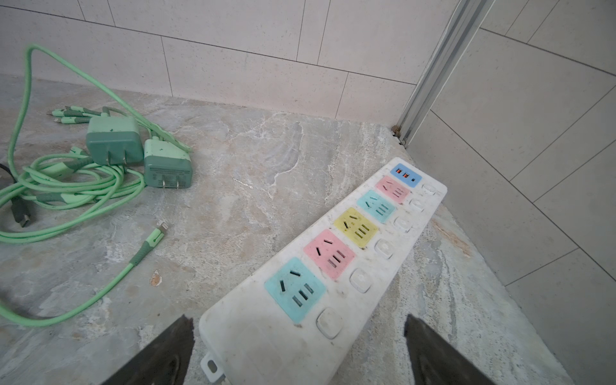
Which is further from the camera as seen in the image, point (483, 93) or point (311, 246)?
point (483, 93)

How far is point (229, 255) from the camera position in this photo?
198mm

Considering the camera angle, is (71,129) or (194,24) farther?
(194,24)

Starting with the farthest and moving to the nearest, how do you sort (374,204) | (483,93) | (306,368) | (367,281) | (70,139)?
(483,93)
(70,139)
(374,204)
(367,281)
(306,368)

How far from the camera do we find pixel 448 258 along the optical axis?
245 mm

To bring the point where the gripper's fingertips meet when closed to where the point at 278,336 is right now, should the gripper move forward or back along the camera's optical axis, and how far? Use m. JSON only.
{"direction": "forward", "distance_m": 0.046}

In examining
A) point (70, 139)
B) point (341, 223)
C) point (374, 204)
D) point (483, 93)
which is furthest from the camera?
point (483, 93)

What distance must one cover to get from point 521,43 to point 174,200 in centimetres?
47.1

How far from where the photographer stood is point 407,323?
0.09 metres

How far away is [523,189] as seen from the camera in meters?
0.28

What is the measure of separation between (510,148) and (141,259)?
447mm

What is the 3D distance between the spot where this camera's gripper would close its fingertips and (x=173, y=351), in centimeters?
4.7

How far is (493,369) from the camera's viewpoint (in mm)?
176

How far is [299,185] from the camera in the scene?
27.8 centimetres

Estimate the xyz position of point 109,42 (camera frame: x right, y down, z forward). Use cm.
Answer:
(-28.6, -23.8, 33.2)

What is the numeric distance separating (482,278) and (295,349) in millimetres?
226

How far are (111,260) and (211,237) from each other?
77mm

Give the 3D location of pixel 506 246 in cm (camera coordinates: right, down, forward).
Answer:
(28.2, 5.0, 28.9)

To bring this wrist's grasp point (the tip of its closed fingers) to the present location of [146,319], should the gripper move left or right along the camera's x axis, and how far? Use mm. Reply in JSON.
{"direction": "left", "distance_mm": 106}

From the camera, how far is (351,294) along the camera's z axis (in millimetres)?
164

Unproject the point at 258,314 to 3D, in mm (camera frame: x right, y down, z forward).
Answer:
(-26, 68, 145)

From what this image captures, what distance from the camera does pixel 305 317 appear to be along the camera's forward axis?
14.9 centimetres

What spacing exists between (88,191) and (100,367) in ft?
0.46

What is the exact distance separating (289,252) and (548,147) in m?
0.33

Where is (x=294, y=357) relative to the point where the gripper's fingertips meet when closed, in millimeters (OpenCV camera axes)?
(0, 37, 41)

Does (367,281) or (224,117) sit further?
(224,117)

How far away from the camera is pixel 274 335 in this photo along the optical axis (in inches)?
5.52
